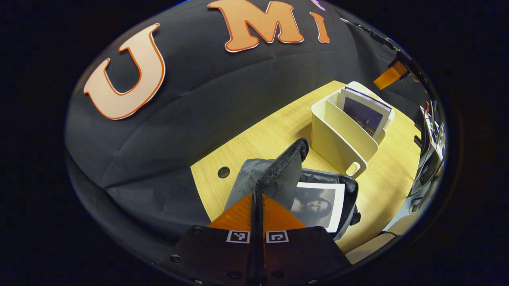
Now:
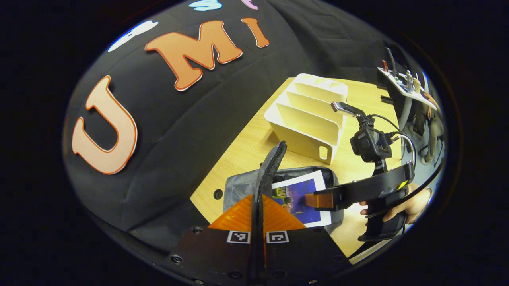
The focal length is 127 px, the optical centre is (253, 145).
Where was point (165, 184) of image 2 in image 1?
[170, 146]
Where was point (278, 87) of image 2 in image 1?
[321, 86]
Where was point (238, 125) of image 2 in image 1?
[271, 108]
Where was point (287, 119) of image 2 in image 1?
[330, 119]
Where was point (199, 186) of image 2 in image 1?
[206, 156]
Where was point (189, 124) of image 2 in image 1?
[223, 89]
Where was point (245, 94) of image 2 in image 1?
[291, 79]
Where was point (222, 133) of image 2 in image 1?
[252, 110]
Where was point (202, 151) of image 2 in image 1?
[224, 122]
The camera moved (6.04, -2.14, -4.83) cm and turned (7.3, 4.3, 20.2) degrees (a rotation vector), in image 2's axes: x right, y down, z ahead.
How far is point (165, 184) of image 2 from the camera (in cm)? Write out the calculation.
Same point in image 1: (170, 146)
Lens distortion: too large to triangulate
Depth by eye: about 43.0 cm
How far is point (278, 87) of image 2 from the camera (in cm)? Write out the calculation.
Same point in image 1: (321, 86)
Lens distortion: too large to triangulate
Depth by eye: about 81.9 cm
